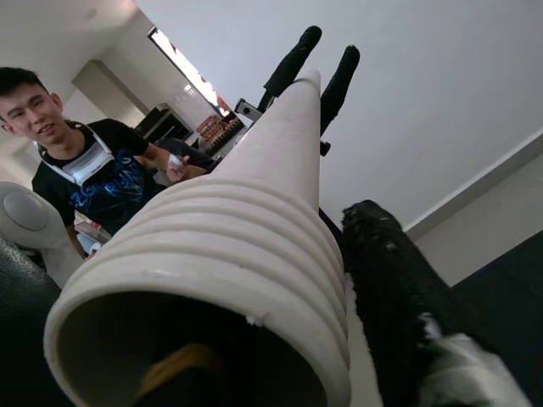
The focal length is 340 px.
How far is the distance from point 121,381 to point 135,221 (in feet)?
0.102

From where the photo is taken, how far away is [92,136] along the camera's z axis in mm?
1114

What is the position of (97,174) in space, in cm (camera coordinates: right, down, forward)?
(-57.4, -7.8, 112.4)

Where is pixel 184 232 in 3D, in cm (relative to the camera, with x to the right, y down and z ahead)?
(-1.5, 0.6, 6.0)

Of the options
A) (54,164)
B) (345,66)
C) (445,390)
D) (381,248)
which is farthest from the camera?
(54,164)

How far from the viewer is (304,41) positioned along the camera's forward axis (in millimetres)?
312

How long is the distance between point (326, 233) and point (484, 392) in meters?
0.038

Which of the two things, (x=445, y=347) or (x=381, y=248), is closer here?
(x=445, y=347)

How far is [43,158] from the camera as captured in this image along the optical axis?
1.065m

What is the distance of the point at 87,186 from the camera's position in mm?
1119

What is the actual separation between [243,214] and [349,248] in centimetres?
2.9

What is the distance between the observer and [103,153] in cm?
112.0

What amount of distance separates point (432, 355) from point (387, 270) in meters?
0.018

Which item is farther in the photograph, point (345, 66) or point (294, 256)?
point (345, 66)

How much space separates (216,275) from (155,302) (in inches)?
1.14

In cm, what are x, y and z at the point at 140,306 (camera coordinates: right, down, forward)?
(-2.8, 2.3, 7.1)

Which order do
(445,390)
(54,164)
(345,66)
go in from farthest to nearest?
(54,164) > (345,66) > (445,390)

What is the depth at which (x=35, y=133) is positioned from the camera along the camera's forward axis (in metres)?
0.985

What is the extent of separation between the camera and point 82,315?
0.062m

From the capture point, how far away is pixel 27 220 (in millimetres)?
356

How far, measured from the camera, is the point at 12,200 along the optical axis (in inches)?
13.67

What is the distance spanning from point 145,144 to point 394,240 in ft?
4.322

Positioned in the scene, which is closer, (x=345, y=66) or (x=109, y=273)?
(x=109, y=273)
